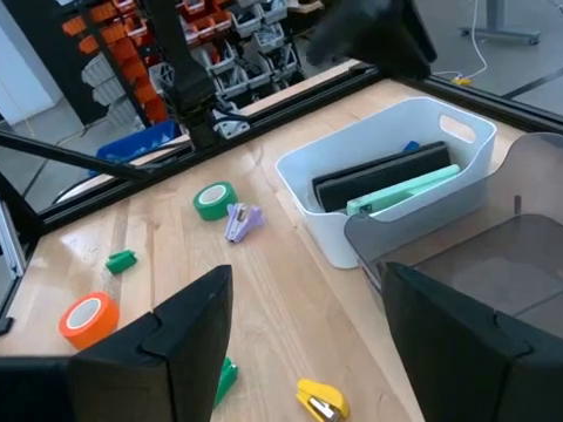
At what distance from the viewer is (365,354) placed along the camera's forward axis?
30.4cm

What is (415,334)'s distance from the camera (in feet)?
0.28

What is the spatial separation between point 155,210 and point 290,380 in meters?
0.40

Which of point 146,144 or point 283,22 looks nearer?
point 283,22

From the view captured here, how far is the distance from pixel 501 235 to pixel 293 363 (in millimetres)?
221

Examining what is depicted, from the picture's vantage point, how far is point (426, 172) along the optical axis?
0.41m

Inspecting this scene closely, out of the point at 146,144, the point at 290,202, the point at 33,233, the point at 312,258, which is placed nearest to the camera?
the point at 312,258

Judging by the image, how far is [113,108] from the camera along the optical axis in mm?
2700

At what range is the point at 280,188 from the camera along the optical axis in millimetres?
546

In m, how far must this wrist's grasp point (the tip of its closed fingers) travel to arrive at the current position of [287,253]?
0.32

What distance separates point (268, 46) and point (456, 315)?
92.36 inches

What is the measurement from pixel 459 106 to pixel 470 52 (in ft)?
8.91

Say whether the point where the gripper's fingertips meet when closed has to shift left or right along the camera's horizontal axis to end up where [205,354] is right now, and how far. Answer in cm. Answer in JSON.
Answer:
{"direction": "left", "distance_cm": 2.3}

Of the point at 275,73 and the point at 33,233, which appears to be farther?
the point at 275,73

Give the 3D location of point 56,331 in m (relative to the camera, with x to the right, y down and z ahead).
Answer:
(-0.276, 0.148, 0.455)

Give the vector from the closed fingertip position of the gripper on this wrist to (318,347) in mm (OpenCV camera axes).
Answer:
(24, 97, 213)

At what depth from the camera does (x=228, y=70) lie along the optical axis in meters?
2.26

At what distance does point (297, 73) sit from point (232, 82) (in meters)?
0.41

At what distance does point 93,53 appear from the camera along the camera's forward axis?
2391mm

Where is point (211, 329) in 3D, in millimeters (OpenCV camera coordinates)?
(-15, 25, 80)

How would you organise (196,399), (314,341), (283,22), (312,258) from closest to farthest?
(196,399) < (314,341) < (312,258) < (283,22)

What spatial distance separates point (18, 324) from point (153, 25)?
1.499ft

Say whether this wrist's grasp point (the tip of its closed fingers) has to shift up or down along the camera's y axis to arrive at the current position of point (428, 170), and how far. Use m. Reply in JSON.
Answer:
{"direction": "up", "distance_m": 0.062}

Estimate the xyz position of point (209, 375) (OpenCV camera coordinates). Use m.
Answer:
(-0.015, 0.035, 0.080)

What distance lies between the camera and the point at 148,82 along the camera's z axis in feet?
8.25

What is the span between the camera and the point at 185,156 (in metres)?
0.70

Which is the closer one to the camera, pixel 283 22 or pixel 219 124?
pixel 219 124
